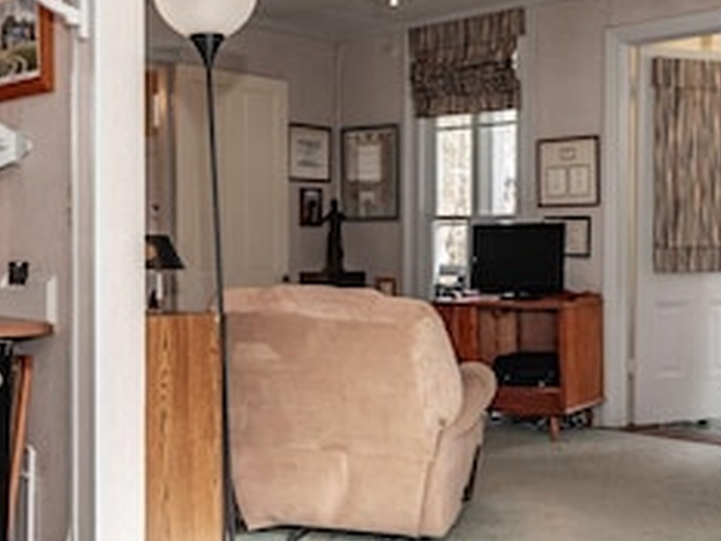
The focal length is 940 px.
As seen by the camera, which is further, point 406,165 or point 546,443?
point 406,165

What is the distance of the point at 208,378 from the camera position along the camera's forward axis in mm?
2966

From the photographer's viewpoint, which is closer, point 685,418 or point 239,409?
point 239,409

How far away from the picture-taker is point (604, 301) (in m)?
5.88

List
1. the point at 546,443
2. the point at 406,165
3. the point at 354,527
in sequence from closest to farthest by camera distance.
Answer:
the point at 354,527 < the point at 546,443 < the point at 406,165

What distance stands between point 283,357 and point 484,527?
44.1 inches

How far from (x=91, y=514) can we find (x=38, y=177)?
99cm

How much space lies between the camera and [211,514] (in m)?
2.98

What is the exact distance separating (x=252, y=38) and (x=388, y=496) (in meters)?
4.10

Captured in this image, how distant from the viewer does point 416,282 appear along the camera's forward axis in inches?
268

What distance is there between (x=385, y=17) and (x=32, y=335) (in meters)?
4.40

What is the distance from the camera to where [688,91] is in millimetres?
5987

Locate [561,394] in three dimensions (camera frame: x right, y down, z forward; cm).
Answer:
(119, 73, 553)

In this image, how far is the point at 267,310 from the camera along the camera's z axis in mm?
3424

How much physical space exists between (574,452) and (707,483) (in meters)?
0.83

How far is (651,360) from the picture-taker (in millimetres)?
5933

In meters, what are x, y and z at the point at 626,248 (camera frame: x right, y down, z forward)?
(1.67, -0.13, 5.83)

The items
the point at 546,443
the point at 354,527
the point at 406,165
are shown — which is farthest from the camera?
the point at 406,165

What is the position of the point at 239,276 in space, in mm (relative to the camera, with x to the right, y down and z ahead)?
(-784, 42, 6111)

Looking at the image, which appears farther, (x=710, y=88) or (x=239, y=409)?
(x=710, y=88)

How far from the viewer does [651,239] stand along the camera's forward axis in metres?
5.90

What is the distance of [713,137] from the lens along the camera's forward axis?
239 inches

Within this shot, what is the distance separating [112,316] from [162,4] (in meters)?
0.90
